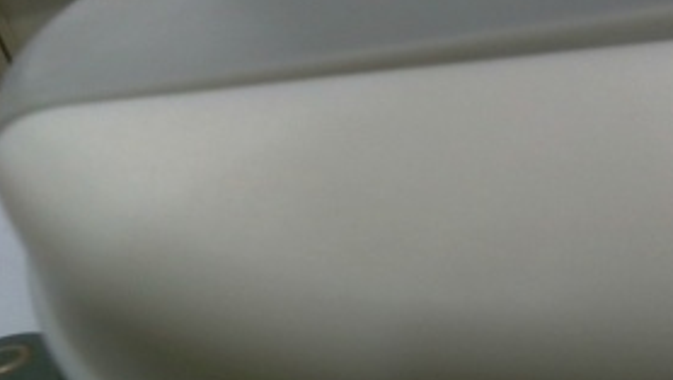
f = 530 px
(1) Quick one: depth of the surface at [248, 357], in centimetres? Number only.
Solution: 6
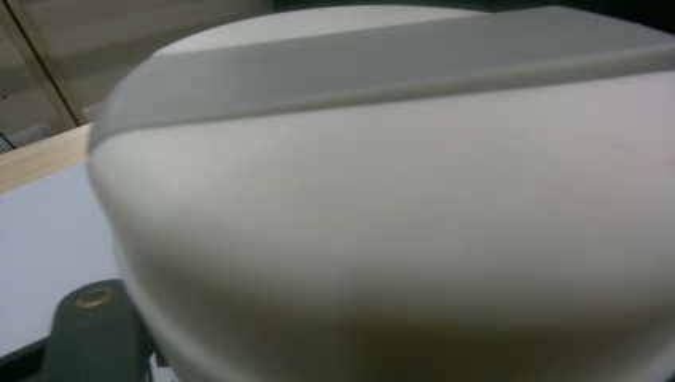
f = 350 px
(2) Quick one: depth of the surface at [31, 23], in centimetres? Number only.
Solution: 99
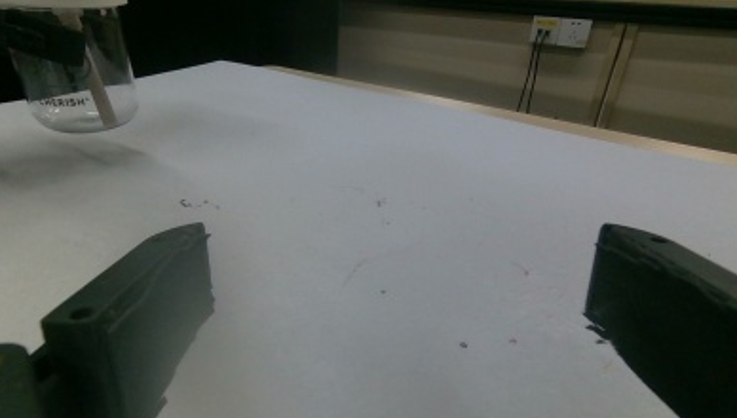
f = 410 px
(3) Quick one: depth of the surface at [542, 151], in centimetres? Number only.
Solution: 36
